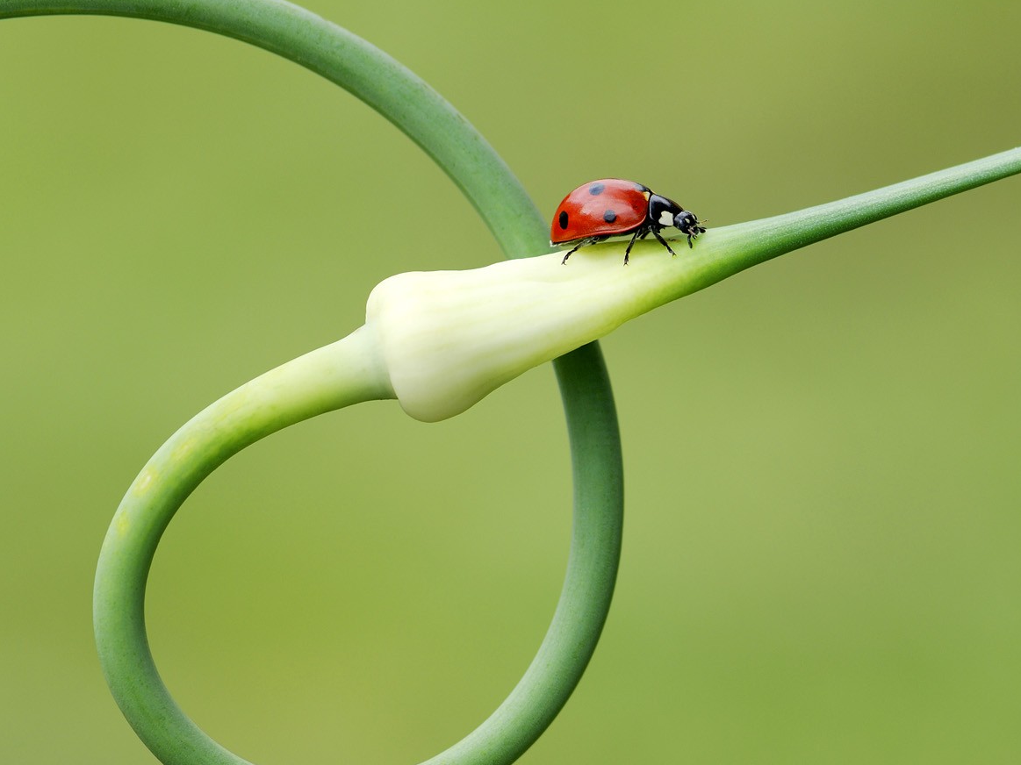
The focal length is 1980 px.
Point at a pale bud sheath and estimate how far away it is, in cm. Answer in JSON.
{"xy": [504, 320], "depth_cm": 9.6}
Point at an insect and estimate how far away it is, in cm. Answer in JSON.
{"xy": [617, 217], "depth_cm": 10.6}
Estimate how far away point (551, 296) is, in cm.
9.6
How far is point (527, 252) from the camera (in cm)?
10.0
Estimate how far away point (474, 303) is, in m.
0.097
